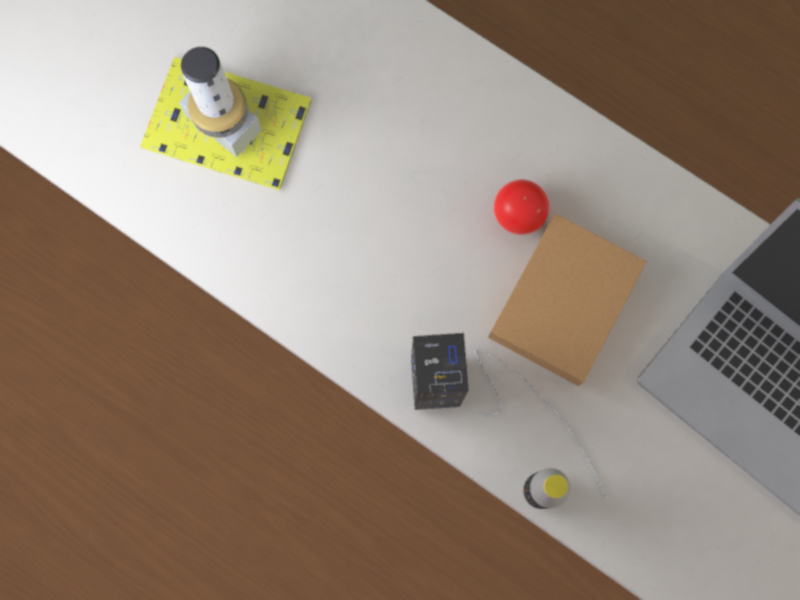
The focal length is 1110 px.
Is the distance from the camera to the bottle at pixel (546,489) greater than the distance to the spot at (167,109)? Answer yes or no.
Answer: no
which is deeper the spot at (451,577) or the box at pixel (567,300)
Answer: the spot at (451,577)
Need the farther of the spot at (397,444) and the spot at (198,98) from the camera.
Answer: the spot at (397,444)
